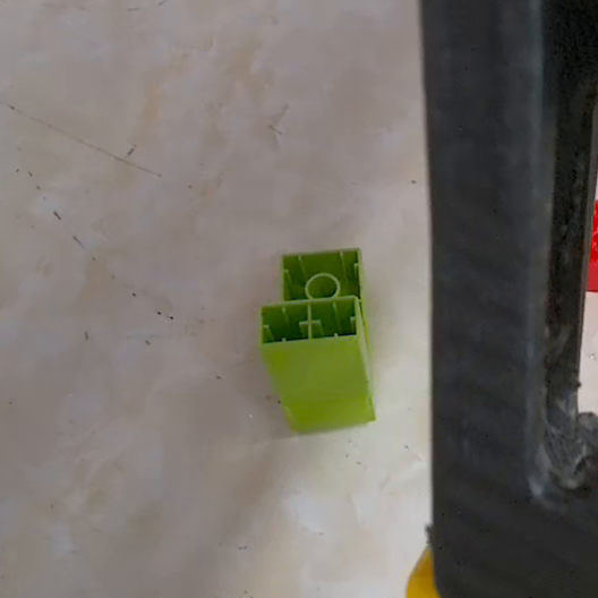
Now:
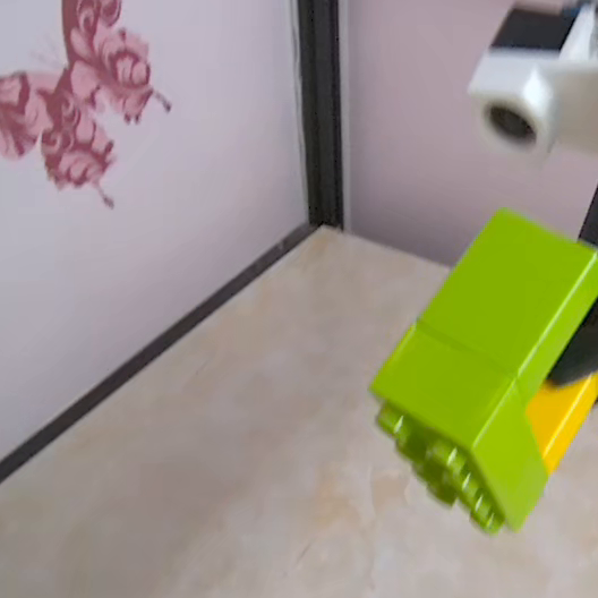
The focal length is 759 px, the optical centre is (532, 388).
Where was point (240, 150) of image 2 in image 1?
out of view
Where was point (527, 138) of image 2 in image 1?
moved
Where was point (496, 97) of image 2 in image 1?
out of view
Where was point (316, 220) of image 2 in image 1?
out of view
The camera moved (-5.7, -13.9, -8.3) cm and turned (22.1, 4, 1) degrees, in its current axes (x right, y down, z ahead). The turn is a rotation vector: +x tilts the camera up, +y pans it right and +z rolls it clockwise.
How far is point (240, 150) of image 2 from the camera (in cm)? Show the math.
Same point in image 1: out of view, so can't triangulate
Depth: about 73.1 cm
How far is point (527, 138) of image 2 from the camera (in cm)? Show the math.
Same point in image 1: it moved, so can't triangulate
Depth: about 29.3 cm
